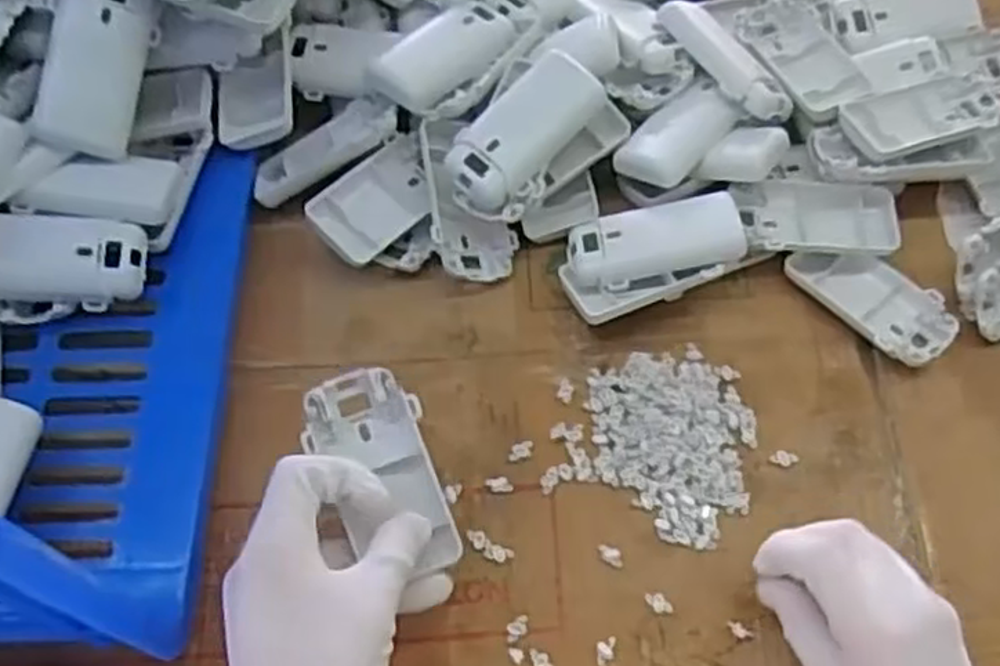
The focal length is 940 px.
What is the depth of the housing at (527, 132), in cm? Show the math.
Opposite edges: (584, 66), (457, 201)
Real size ≈ 10.4 cm
Size in the image = sqrt((584 - 457)^2 + (201 - 66)^2) = 185 px
Distance from the camera = focal length * real size / size in the image = 940 * 10.4 / 185 = 52.8 cm
